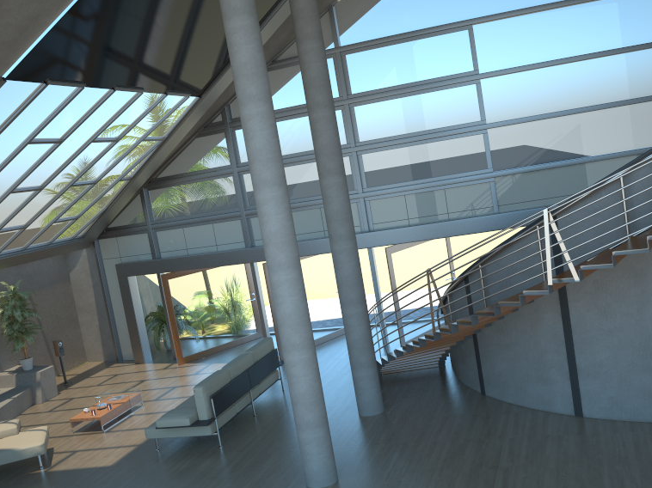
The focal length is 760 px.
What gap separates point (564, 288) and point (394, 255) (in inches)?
206

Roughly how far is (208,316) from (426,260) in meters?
5.03

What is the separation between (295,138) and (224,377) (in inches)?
219

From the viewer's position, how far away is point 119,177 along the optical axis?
14.9 meters

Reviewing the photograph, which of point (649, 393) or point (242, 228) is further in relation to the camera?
point (242, 228)

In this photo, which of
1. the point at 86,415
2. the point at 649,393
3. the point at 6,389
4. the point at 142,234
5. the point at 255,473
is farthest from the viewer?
the point at 142,234

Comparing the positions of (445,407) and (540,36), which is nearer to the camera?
(445,407)

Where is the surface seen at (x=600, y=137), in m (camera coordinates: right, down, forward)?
(4.87, -1.88, 13.46)

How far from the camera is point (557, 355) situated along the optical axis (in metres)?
9.52

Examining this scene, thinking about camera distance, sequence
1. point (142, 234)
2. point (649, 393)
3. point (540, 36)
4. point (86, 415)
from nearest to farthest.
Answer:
point (649, 393), point (86, 415), point (540, 36), point (142, 234)

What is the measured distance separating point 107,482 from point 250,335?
25.1 feet

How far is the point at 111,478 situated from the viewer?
1011 centimetres

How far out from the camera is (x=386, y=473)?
8727 mm

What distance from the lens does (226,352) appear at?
1669 cm

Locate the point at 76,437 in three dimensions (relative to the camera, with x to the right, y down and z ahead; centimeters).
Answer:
(-399, 311, 1225)

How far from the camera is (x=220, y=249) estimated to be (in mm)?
15881

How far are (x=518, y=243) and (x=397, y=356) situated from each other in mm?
2248

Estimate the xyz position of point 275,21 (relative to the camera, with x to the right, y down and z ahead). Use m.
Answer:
(-0.84, -3.71, 12.85)

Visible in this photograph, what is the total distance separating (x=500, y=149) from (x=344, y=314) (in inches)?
197

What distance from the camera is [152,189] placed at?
646 inches

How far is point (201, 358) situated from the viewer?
16505mm

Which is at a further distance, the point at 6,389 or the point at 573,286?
the point at 6,389

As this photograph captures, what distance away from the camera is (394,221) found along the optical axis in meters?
14.5
